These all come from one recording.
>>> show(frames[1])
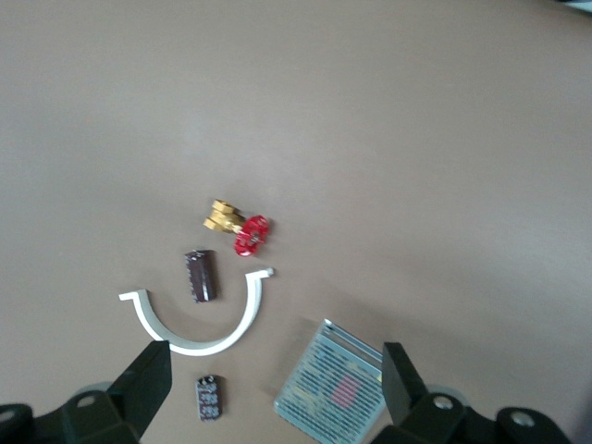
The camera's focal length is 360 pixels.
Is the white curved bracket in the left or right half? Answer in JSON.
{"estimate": "left"}
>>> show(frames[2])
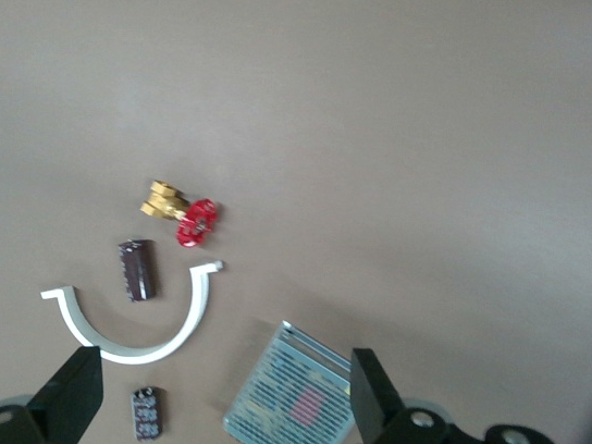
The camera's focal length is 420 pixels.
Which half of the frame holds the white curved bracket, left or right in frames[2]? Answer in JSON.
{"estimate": "left"}
